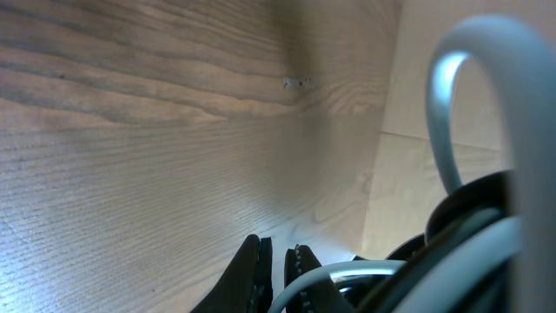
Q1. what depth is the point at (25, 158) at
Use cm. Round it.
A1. 16 centimetres

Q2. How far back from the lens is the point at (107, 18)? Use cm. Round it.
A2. 18 centimetres

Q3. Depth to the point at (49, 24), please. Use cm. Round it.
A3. 15 centimetres

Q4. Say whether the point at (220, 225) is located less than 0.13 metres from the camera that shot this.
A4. No

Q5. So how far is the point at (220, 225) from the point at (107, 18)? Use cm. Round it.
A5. 22 centimetres

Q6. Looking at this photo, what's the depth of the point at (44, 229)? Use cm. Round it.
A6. 17 centimetres

